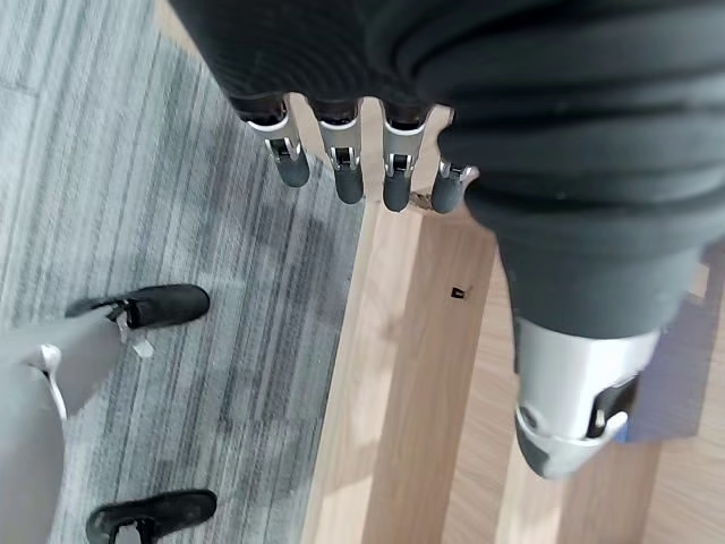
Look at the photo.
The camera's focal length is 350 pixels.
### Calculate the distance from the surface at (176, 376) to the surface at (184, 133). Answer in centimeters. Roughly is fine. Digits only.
39

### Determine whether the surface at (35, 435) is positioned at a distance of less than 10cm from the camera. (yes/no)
No

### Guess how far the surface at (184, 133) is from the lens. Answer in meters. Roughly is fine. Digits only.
0.56

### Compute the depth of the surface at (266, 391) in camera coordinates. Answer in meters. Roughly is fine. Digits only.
0.67

